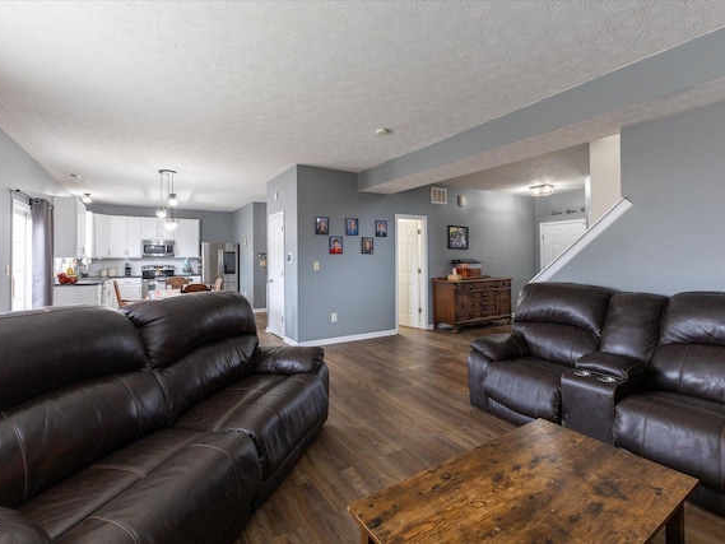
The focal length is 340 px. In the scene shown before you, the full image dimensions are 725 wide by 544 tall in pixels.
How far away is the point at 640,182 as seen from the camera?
299 centimetres

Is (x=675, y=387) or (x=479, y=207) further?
(x=479, y=207)

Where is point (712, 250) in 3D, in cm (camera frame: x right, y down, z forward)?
(253, -16, 261)

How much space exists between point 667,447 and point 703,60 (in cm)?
235

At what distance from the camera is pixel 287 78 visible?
258 cm

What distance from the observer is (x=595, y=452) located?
157 centimetres

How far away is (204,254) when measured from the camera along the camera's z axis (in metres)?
8.26

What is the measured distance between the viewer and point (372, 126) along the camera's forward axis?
3602 mm

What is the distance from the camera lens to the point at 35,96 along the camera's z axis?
2723mm

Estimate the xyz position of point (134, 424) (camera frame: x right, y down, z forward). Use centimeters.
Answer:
(-107, 72, 157)

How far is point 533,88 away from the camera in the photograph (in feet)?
9.47

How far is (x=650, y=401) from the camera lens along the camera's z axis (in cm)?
202

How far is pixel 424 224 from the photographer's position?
6338mm

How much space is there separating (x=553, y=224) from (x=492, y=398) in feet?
19.3

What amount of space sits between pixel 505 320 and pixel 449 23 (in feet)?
19.2

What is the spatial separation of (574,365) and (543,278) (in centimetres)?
112

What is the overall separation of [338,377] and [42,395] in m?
2.70

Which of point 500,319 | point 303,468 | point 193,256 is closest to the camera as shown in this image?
point 303,468

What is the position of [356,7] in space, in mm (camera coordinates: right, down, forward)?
(-39, -1459, 1893)

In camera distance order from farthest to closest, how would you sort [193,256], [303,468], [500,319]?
[193,256], [500,319], [303,468]

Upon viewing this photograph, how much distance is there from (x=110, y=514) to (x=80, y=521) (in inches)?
3.3

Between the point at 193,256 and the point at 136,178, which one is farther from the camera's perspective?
the point at 193,256
